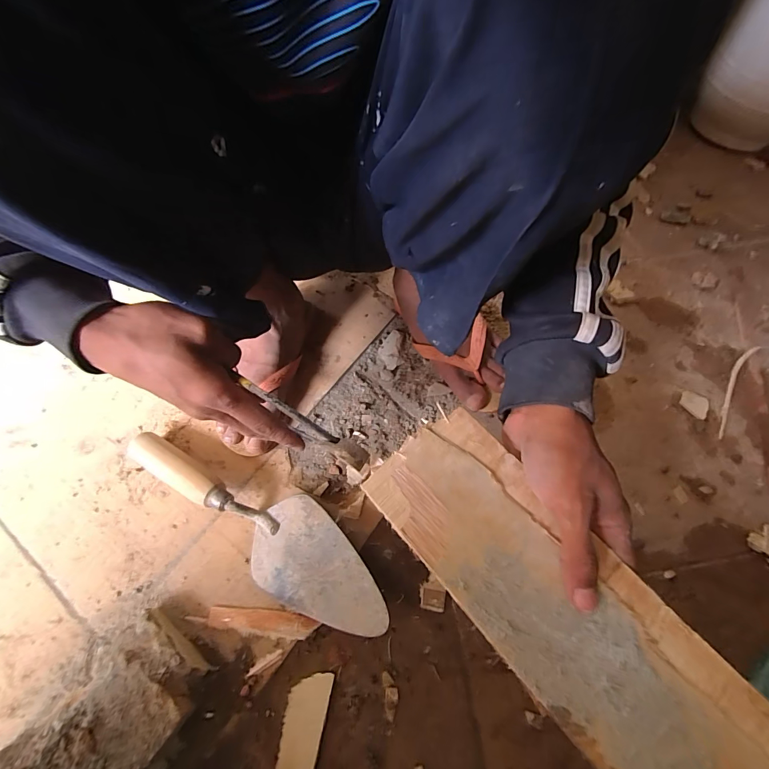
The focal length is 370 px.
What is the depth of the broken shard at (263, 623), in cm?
34.8
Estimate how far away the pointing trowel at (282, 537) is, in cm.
36.9
